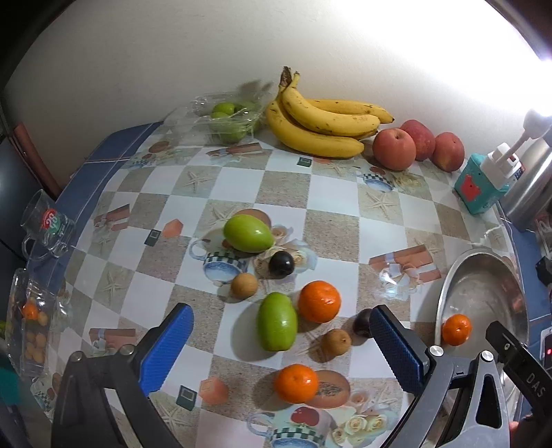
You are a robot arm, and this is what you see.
> Between the checkered beige-and-white tablecloth at pixel 286,186 and the oblong green mango at pixel 277,321, what's closest to the camera?
oblong green mango
> The spot at pixel 342,139 and the spot at pixel 424,332: which one is nearer to the camera?
spot at pixel 424,332
> Compared to the spot at pixel 301,385, how much farther from the lens is the spot at pixel 409,258 in centimeters?
8.2
> What distance separates the checkered beige-and-white tablecloth at pixel 286,186 from the spot at pixel 207,219 in centimeters?
11.1
> Quick one: depth of the spot at pixel 215,221 in centimeters?
25.6
> Is distance camera to the spot at pixel 458,219 smaller than 51 centimetres? (Y/N)
Y
> Estimate the camera's range to the spot at pixel 207,219. Report lengths in centimeters.
25.8
